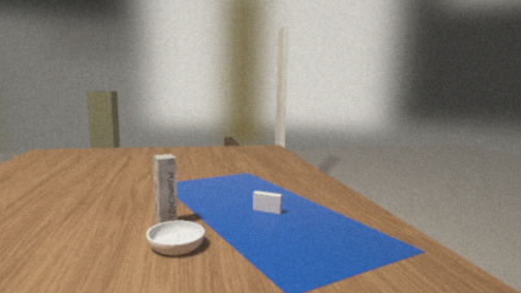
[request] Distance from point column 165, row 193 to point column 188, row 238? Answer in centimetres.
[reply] 8 centimetres
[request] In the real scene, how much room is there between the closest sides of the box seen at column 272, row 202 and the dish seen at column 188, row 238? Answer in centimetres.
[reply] 15 centimetres
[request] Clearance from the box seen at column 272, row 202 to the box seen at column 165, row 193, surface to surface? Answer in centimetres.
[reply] 15 centimetres
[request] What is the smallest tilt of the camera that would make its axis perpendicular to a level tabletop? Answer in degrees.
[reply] 80 deg
